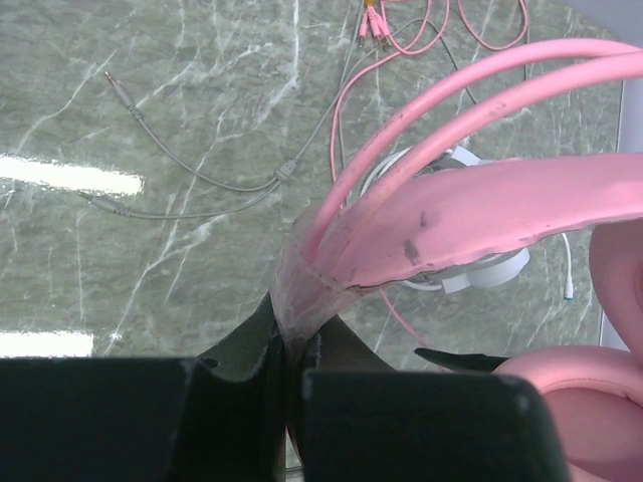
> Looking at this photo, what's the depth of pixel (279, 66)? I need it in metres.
0.436 m.
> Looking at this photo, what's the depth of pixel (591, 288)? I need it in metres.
0.702 m.
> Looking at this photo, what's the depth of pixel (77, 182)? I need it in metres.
0.356 m.
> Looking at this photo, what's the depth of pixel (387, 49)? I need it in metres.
0.495 m.
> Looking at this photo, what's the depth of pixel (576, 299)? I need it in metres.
0.683 m.
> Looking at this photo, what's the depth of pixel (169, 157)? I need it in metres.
0.389 m.
